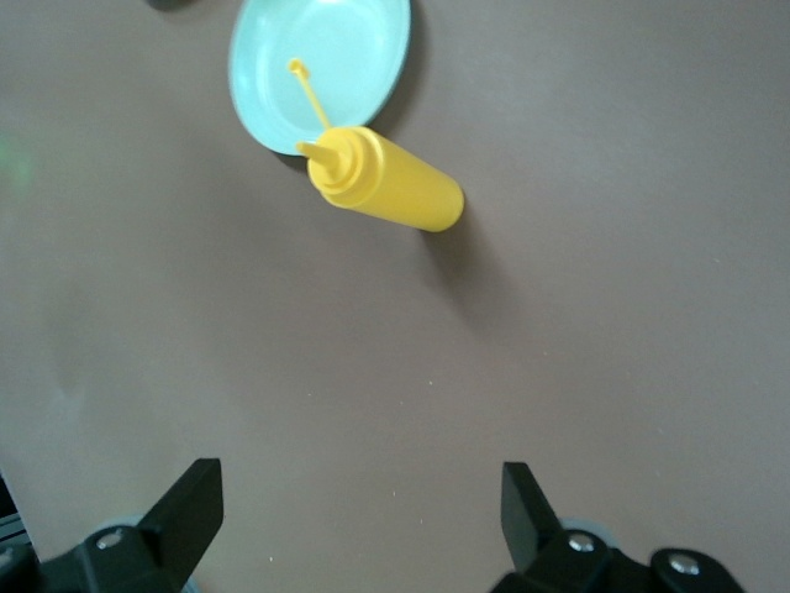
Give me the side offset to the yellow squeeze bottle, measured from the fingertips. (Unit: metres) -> 0.007 meters left
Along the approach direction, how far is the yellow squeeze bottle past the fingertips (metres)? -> about 0.111 meters
